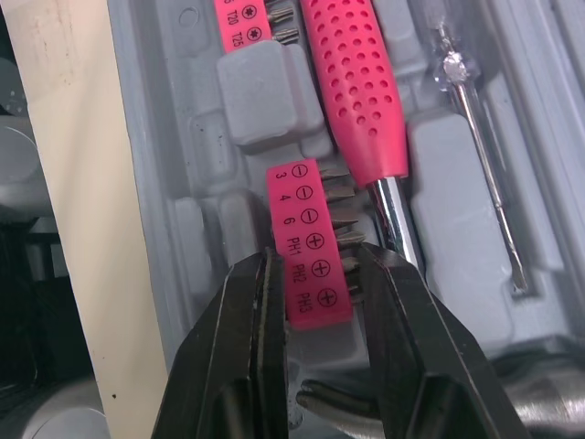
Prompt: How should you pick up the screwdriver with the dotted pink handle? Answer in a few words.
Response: Grip it firmly by its handle

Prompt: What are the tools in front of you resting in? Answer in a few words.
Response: A grey molded plastic tray

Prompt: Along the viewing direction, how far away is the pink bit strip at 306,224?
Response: It's roughly 0.096 m from the lens.

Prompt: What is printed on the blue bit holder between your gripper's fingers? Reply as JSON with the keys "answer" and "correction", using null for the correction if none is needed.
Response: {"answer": "Black numbers, letters and screw-head symbols, such as PH1 and PH2", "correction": "The bit holder is pink, not blue."}

